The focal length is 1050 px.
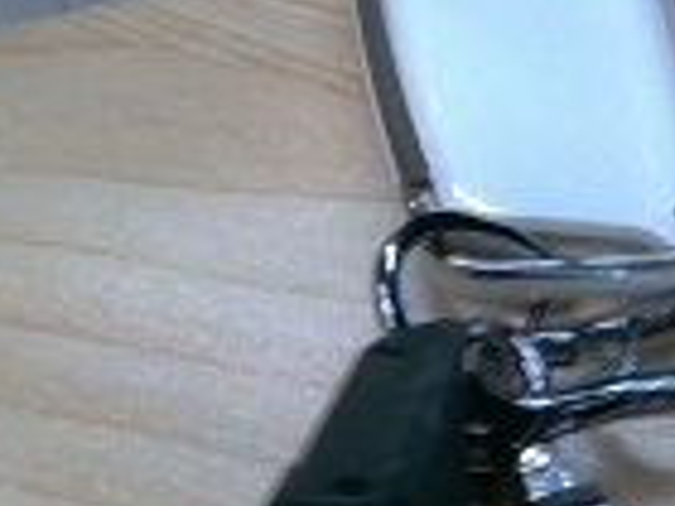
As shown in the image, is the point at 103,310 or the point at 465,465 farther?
the point at 103,310

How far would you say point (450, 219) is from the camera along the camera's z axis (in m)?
0.118

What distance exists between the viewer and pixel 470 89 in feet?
0.415

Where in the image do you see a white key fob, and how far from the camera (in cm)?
(542, 36), 13.0 cm

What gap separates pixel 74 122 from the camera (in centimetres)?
14.9

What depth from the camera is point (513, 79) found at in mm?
127

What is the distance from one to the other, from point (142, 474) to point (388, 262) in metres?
0.035

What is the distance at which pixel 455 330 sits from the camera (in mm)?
96

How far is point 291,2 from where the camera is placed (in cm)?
15.6

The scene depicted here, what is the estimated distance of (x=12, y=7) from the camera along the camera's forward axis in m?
0.159

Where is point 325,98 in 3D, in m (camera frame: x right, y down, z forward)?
(-0.001, -0.020, 0.144)

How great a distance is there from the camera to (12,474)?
0.397 ft

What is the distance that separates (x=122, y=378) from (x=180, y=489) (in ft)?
0.053

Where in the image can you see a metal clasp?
(658, 373)

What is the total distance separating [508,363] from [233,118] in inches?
2.43

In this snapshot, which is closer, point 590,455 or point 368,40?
point 590,455

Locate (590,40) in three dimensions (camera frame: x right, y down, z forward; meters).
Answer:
(0.031, -0.026, 0.129)

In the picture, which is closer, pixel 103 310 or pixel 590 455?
pixel 590 455

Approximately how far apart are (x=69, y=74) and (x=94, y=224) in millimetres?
26
